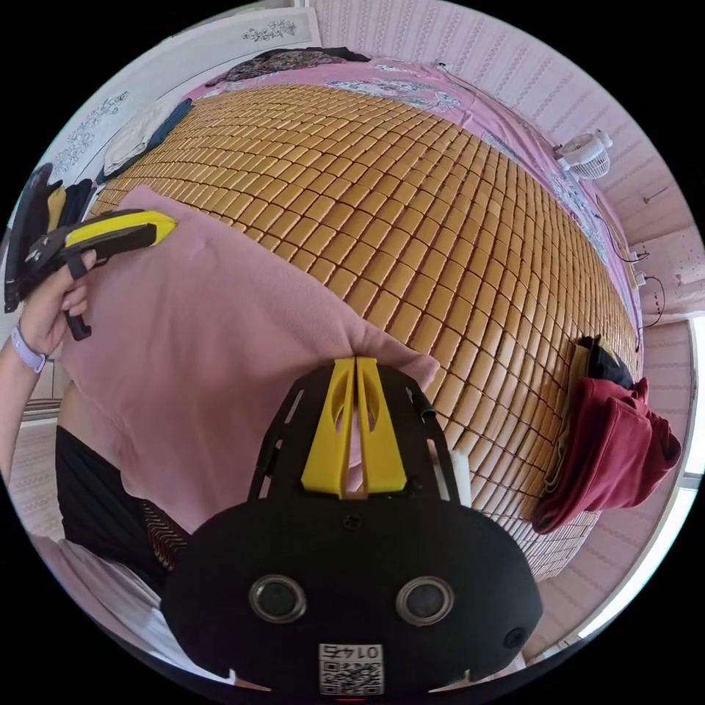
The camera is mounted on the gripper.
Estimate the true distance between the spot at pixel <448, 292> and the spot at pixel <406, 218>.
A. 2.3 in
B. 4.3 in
B.
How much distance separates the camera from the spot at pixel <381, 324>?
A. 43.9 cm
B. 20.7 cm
B.
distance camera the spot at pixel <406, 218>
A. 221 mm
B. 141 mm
A.
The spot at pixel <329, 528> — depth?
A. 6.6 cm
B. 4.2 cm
B.
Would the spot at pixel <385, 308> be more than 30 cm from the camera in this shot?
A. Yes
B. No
B.
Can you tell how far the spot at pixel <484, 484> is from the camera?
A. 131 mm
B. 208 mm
B.
